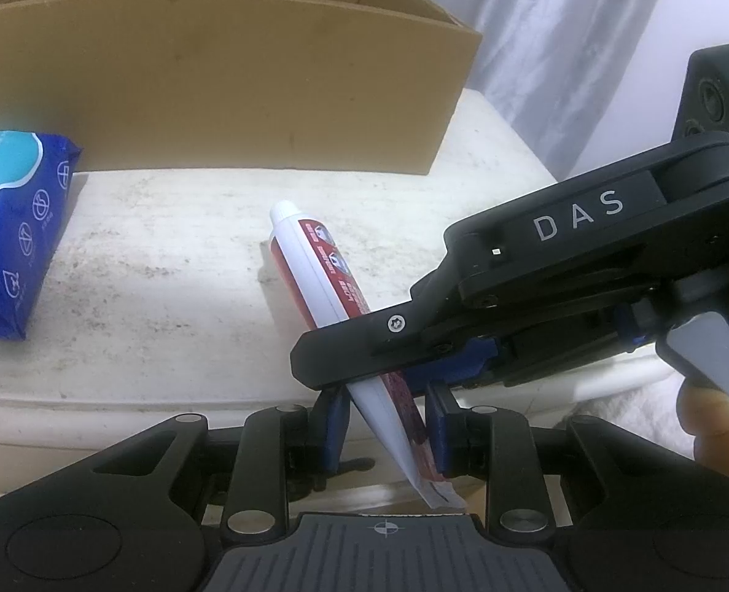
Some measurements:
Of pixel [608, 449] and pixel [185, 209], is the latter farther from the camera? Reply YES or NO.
YES.

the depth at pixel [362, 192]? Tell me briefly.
In camera coordinates, pixel [362, 192] has a depth of 279 millimeters.

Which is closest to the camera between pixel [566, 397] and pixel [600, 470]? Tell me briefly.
From the camera's viewpoint, the closer of pixel [566, 397] and pixel [600, 470] is pixel [600, 470].

